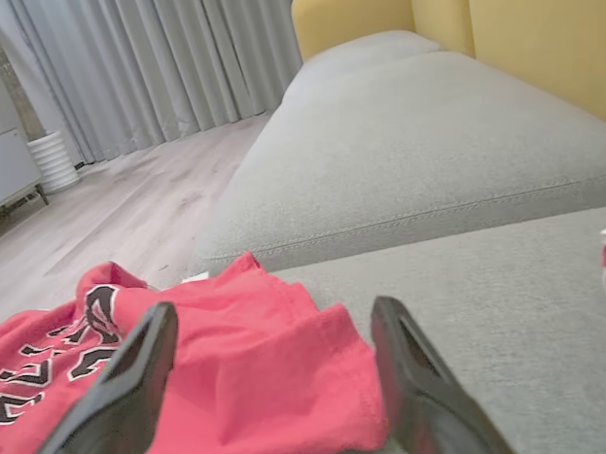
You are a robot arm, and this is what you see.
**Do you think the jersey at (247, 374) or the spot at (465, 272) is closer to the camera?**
The jersey at (247, 374)

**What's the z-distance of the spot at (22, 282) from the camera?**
Around 172 cm

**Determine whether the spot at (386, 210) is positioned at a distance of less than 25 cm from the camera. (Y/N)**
N

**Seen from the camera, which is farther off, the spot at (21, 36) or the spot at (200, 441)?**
The spot at (21, 36)

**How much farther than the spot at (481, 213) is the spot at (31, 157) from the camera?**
Around 226 cm

